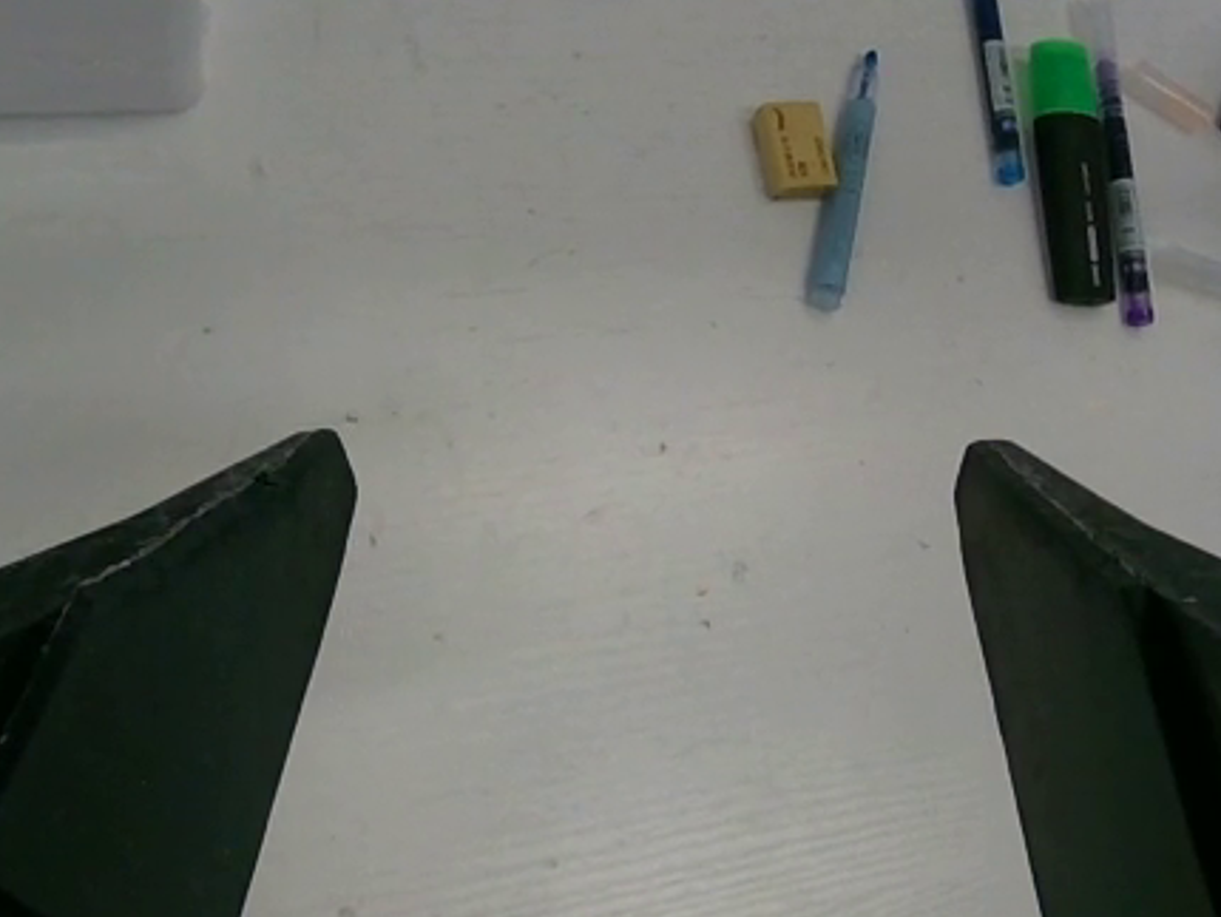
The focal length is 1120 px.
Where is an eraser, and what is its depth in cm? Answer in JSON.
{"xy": [787, 129], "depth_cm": 38.6}
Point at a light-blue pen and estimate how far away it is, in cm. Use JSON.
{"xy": [827, 282], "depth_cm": 37.8}
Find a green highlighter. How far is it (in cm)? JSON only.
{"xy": [1066, 112], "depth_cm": 42.6}
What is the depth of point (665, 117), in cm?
38.6
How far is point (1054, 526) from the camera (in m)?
0.111
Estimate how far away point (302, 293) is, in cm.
32.9
